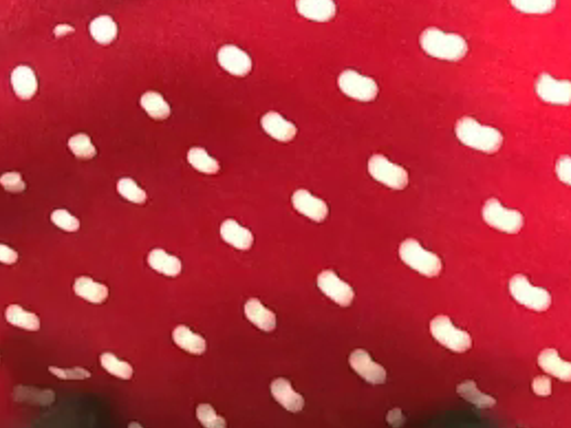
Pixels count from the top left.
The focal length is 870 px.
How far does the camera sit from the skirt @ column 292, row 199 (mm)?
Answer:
119 mm
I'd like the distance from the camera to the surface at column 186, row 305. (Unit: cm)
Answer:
12.3 cm
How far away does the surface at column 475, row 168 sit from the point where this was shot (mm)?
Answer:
117 mm
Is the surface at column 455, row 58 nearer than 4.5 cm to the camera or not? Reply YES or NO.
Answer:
NO
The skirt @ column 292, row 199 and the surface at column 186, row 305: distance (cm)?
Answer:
2.2 cm
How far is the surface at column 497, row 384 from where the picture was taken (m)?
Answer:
0.124 m
